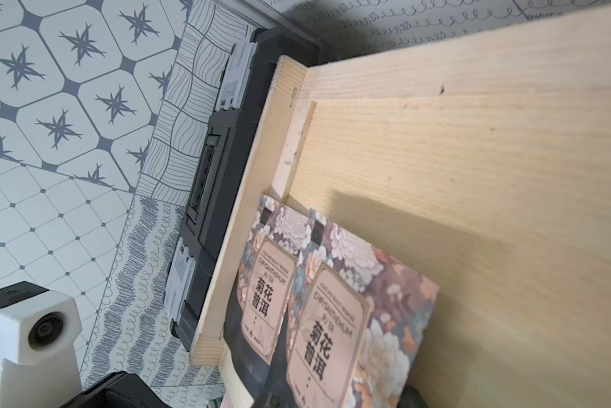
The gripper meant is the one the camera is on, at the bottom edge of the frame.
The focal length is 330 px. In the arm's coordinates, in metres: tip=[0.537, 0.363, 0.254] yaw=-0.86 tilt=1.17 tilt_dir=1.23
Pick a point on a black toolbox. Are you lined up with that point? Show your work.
Black toolbox: at (222, 173)
Going straight down, the gripper lands at: (356, 407)
Offset right in the image ≈ -0.273 m
Offset up in the image ≈ 0.231 m
Image right, in the arm's axes = (cos(yaw), sin(yaw)) = (cos(-0.86), sin(-0.86)) = (0.652, -0.758)
Image up, in the arm's axes = (-sin(yaw), cos(yaw)) = (0.758, 0.652)
Move = offset right · image right + offset up · image up = -0.273 · (0.652, -0.758) + 0.231 · (0.758, 0.652) = (-0.003, 0.358) m
Goal = tip + move = (0.537, 0.363) + (-0.003, 0.358) = (0.534, 0.721) m
Distance to move = √((-0.003)² + 0.358²) = 0.358 m
Lined up (within 0.02 m)? 0.358 ≥ 0.02, so no
